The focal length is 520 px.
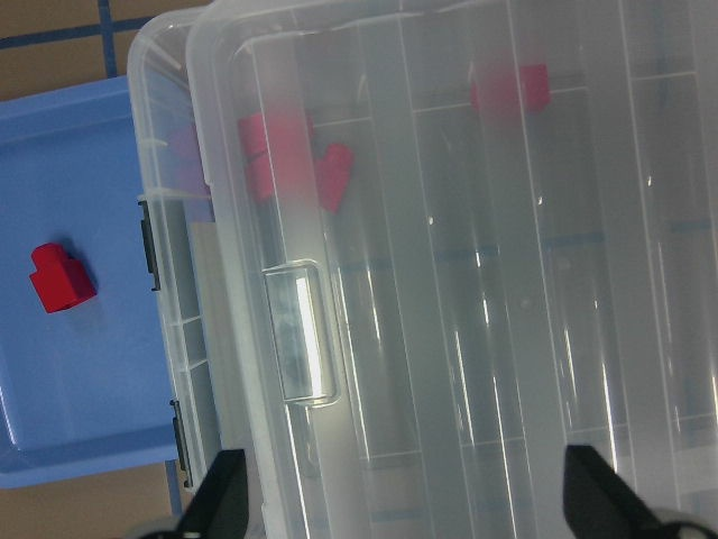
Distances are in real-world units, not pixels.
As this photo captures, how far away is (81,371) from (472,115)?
41.7cm

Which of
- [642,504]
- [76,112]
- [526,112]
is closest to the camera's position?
[642,504]

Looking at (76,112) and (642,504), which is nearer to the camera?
(642,504)

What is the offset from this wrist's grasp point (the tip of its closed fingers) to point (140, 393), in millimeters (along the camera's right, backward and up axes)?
(-218, -322, -56)

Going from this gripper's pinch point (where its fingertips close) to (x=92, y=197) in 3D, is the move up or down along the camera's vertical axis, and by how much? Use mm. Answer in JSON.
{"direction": "up", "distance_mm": 125}

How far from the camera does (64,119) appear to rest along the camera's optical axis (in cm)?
45.5

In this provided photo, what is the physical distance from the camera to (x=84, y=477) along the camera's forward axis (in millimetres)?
488

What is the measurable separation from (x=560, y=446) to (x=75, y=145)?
46.1 cm

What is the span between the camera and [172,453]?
46.9 cm

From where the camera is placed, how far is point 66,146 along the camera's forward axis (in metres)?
0.47

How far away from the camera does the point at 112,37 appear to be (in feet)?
1.52

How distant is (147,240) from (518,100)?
228mm

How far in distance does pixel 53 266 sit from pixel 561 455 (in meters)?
0.42

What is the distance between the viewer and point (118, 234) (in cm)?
47.3

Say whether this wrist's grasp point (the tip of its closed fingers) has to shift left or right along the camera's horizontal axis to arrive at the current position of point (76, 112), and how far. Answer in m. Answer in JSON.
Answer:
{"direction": "left", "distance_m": 0.260}

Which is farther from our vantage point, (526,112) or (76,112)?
(76,112)

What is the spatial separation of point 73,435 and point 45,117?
290 millimetres

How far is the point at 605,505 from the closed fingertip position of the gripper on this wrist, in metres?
0.06

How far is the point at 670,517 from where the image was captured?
300 mm

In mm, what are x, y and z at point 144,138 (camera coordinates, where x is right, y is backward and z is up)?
(-127, -303, 77)

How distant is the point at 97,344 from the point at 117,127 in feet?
0.65

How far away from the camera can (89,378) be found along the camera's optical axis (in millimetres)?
483

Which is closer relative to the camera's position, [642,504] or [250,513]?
[642,504]

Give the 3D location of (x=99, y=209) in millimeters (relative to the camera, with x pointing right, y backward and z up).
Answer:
(-238, -472, 56)

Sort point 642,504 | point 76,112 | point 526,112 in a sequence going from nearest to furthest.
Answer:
point 642,504 < point 526,112 < point 76,112

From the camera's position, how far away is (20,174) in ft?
1.54

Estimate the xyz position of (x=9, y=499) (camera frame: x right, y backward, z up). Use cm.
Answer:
(-33.5, -49.2, -21.6)
